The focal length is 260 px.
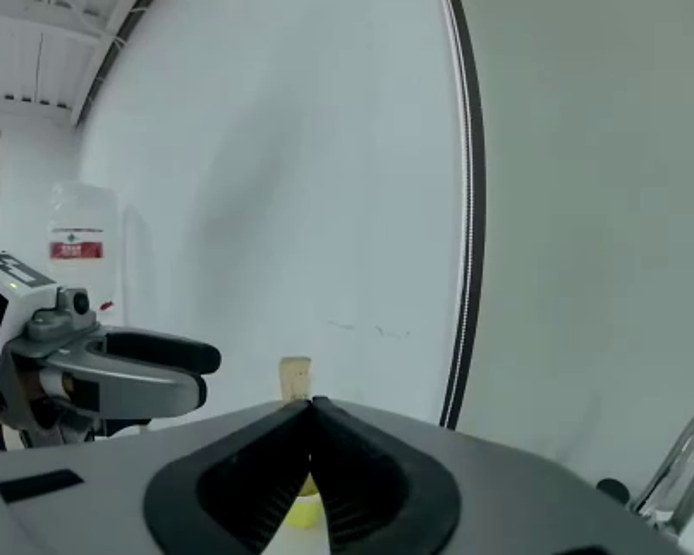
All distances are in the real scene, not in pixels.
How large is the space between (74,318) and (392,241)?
0.308 metres

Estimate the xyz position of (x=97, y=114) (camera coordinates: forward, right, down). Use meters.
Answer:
(1.363, -2.082, -1.397)

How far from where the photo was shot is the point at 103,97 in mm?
1260

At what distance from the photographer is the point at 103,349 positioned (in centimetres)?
14.7

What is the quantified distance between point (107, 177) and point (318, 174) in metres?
1.427

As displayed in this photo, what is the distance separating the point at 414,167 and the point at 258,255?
0.275m

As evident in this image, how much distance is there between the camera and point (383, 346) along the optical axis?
1.006 feet

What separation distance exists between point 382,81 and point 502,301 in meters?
0.305

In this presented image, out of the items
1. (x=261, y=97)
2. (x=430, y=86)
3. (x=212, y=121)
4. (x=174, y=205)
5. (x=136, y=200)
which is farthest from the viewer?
(x=136, y=200)

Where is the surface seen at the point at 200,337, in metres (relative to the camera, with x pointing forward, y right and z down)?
(0.519, -0.326, 0.139)

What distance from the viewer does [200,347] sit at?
191 mm

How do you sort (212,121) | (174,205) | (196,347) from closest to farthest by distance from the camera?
(196,347), (212,121), (174,205)

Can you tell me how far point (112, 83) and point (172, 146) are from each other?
1.664 metres

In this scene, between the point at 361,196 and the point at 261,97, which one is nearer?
the point at 361,196

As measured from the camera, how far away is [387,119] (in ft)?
0.940

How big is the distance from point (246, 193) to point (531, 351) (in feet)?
1.583

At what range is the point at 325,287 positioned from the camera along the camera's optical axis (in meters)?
0.347

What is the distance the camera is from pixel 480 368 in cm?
29.8

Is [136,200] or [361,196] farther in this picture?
[136,200]

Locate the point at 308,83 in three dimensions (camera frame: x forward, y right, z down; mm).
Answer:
(342, -53, -302)

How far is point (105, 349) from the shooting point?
0.488 ft

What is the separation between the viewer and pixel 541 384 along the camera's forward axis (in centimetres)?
27.1

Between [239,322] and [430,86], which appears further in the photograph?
[239,322]
